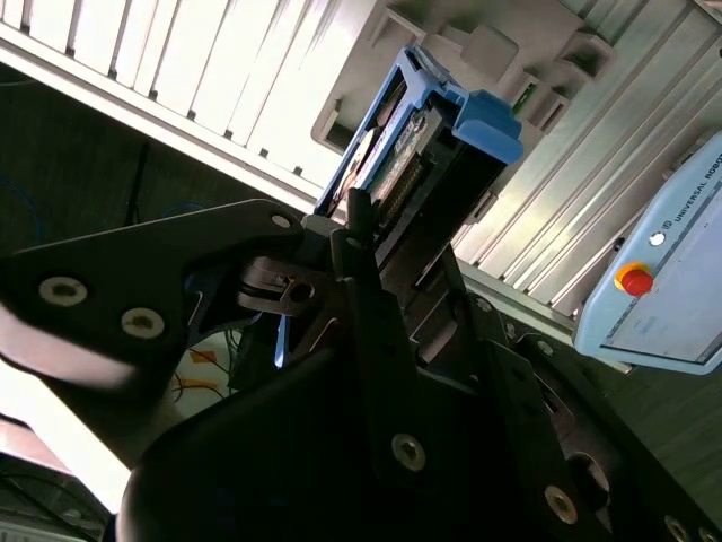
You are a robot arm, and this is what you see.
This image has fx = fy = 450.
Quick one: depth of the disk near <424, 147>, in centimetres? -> Maybe 12.9 cm.
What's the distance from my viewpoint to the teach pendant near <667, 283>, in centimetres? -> It's 50.9 cm away.
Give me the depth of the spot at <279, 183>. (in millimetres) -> Close to 487 mm.
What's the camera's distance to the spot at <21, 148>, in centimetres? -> Roughly 128.8 cm.
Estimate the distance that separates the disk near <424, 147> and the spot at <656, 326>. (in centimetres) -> 55.5 cm or so.
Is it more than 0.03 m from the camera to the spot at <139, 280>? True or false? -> True.
